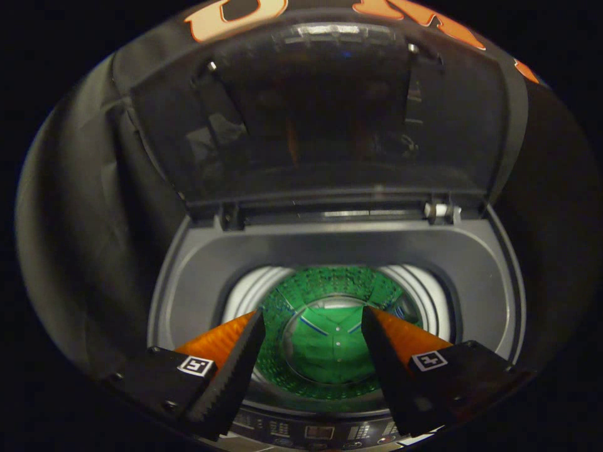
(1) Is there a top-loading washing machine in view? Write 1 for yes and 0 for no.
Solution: 1
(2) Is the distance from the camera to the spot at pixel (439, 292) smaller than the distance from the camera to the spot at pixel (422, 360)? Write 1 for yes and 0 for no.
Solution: 0
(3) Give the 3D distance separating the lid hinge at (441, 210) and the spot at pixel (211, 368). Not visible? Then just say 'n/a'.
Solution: 24.2 centimetres.
